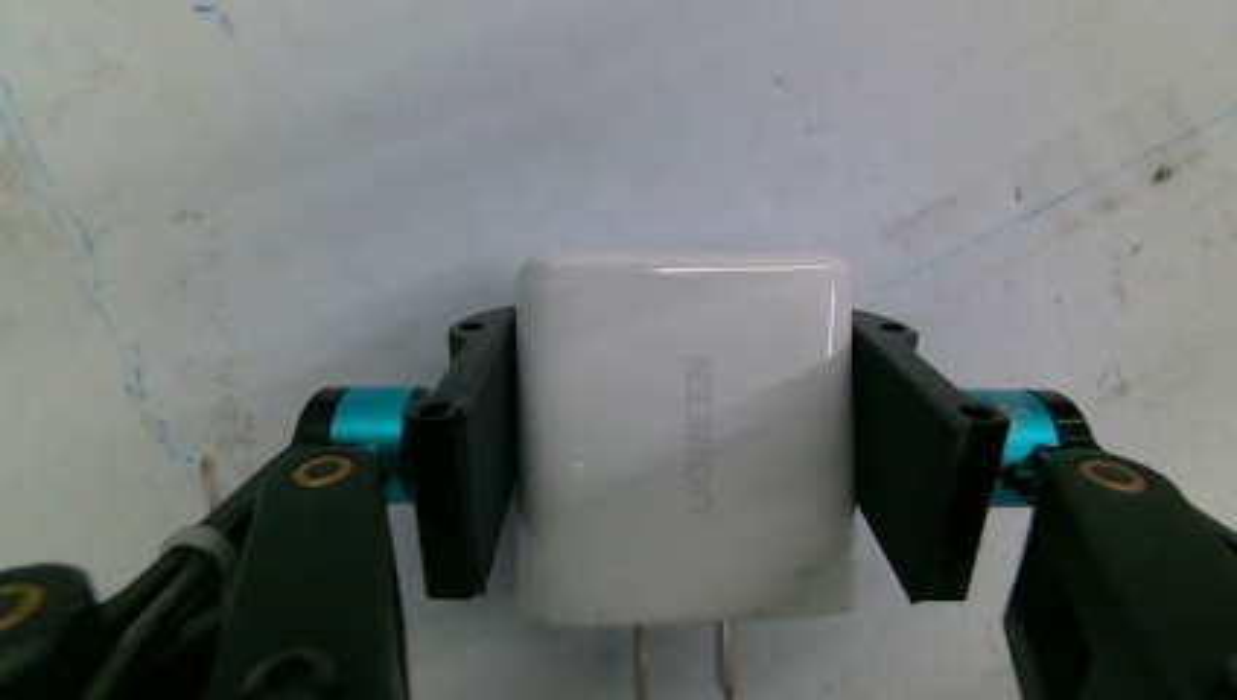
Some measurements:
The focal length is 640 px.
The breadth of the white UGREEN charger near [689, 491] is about 1.7 inches.
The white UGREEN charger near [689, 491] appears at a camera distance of 3.3 inches.
